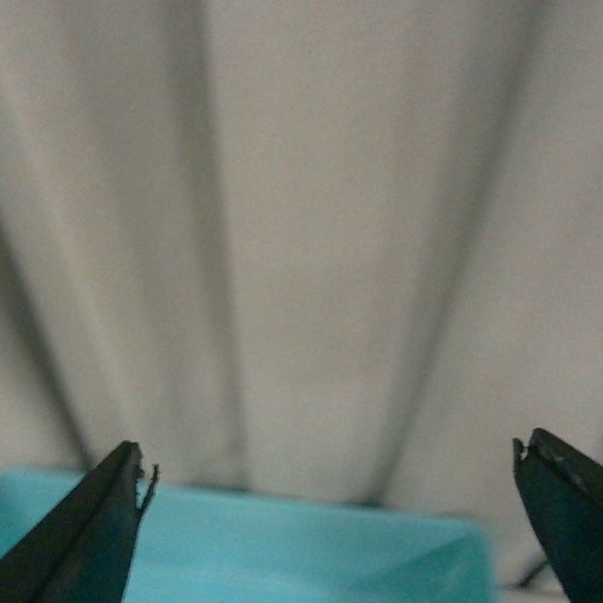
- finger alignment to the blue box located at column 248, row 573: 19 mm to the left, 268 mm down
- fingertip advance needed to reach the blue box located at column 248, row 573: 165 mm
